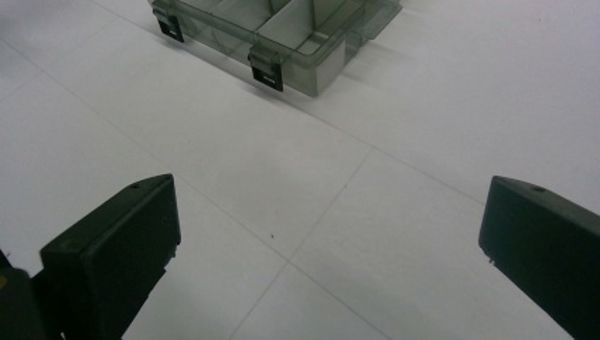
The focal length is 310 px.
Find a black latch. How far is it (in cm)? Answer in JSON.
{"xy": [265, 60], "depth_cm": 21.3}
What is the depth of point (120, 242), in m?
0.064
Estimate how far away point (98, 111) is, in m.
0.257
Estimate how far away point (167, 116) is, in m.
0.244
